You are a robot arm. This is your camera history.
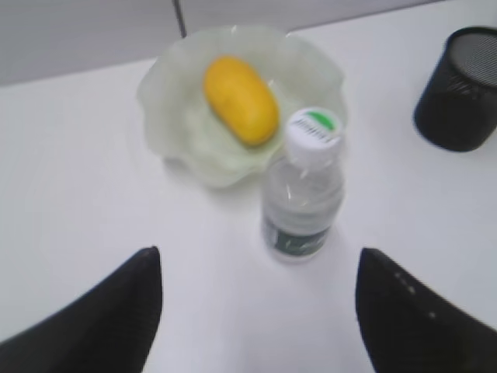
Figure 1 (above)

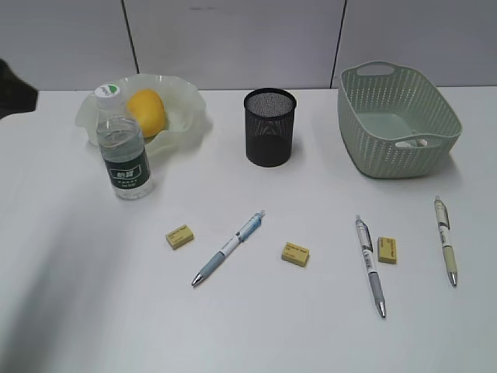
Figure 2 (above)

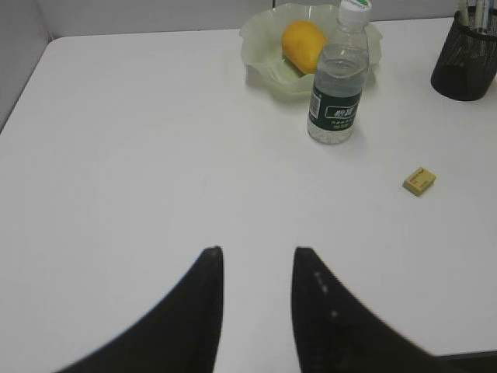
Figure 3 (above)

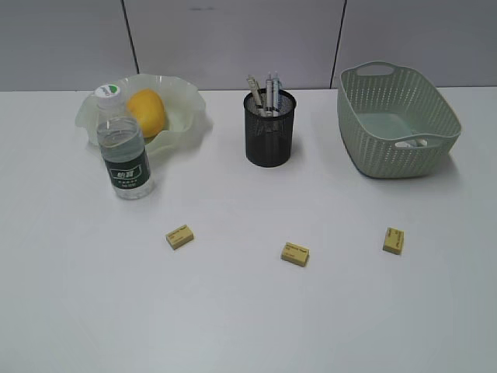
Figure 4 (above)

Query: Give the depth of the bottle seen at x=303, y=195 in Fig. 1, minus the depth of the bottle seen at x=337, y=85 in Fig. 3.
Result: -17.7 centimetres
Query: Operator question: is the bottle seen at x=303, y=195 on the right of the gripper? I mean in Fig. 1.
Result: yes
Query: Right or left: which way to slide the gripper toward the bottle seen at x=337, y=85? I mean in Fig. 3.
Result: right
